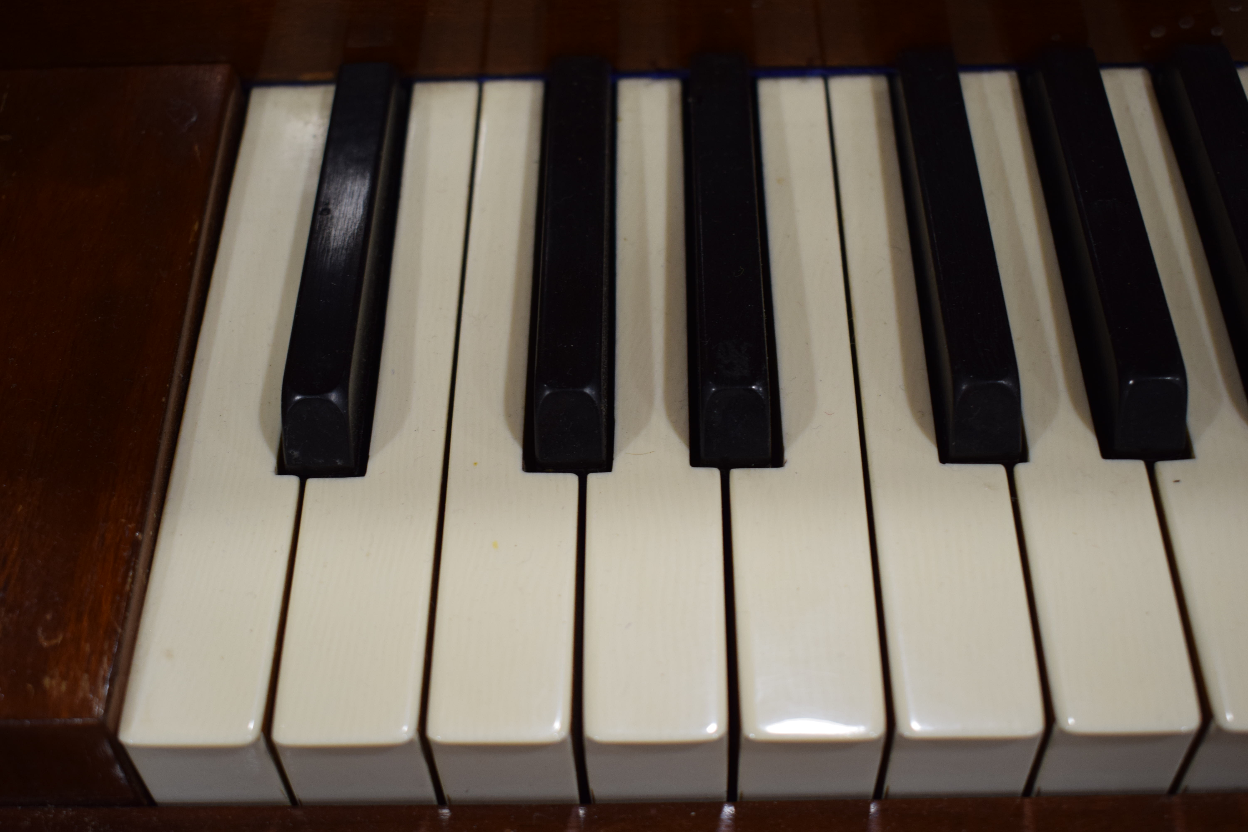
Tell me the distance from the viewpoint to the white piano key near column 929, row 505.
1) 87.0 cm
2) 47.9 cm
3) 158.1 cm
4) 26.4 cm
4) 26.4 cm
What's the distance to the black piano key near column 956, row 267 from the camera position?
1) 14.2 cm
2) 54.6 cm
3) 27.8 cm
3) 27.8 cm
What is the depth value of the surface at column 141, row 327?
1) 42.6 cm
2) 28.3 cm
2) 28.3 cm
So how far away from us is the surface at column 1043, row 359 in this picture?
1) 83.5 cm
2) 27.9 cm
3) 48.2 cm
2) 27.9 cm
How distant is the white piano key near column 929, row 505 from the black piano key near column 956, row 267?
1) 46.9 cm
2) 9.9 cm
3) 4.5 cm
4) 21.5 cm
3) 4.5 cm
Along the viewing direction, how far away is the surface at column 46, row 21?
1) 30.6 cm
2) 16.4 cm
3) 8.8 cm
1) 30.6 cm
Work out how far the surface at column 990, row 138 is from the camera's viewpoint.
1) 31.1 cm
2) 55.8 cm
1) 31.1 cm
